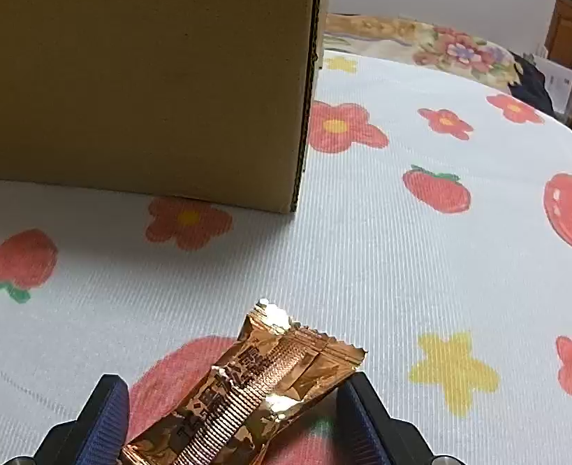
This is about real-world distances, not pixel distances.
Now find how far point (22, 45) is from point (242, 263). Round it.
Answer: 12 cm.
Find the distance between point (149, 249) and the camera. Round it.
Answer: 16 cm.
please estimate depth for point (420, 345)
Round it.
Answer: 14 cm.
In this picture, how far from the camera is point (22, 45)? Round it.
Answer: 12 cm.
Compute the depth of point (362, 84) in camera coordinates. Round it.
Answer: 27 cm.
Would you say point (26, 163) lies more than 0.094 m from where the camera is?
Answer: Yes.
